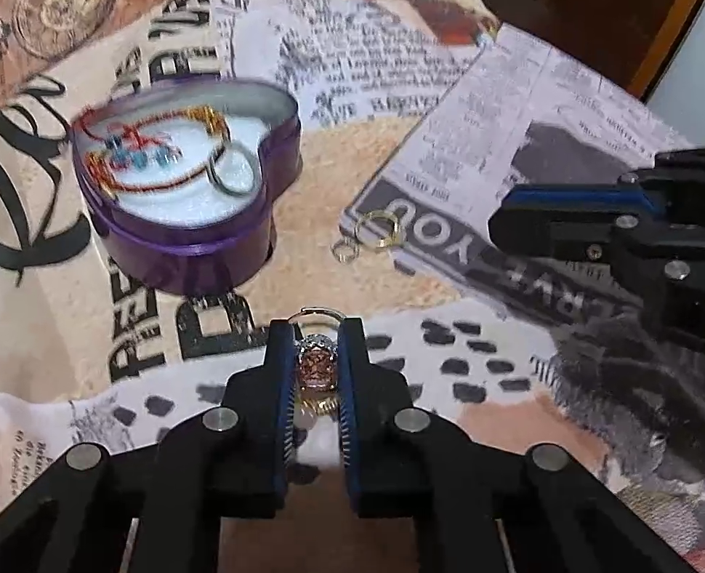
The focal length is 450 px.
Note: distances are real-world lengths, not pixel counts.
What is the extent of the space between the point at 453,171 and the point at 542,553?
184mm

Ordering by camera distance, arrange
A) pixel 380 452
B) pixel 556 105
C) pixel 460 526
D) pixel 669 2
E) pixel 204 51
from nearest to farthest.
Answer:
1. pixel 460 526
2. pixel 380 452
3. pixel 204 51
4. pixel 556 105
5. pixel 669 2

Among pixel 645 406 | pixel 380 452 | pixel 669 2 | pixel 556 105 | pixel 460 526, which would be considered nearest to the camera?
pixel 460 526

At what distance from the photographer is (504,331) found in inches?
6.19

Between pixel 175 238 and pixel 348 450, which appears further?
pixel 175 238

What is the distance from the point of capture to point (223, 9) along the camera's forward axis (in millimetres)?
267

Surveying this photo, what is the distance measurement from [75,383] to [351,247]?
0.12 m

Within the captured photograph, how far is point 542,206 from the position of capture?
132 millimetres

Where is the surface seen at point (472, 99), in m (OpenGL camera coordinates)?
(0.075, 0.112, -0.249)

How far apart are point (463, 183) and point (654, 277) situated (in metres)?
0.13

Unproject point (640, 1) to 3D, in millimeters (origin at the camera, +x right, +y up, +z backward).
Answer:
(1223, 1090, -1260)

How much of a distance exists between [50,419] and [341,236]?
0.14m

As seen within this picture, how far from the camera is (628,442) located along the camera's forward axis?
11.9cm

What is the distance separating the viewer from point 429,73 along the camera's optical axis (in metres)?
0.26

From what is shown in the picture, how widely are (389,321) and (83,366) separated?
114mm

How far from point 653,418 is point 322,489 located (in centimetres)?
11.1

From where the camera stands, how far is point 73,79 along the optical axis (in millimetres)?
232

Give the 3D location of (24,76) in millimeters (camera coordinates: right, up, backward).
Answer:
(-330, 200, -322)

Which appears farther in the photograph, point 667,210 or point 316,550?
point 667,210

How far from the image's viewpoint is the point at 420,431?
0.08m

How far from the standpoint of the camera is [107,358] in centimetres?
14.1

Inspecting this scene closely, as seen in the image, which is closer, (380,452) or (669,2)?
(380,452)

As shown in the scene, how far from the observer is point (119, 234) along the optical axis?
5.32 inches
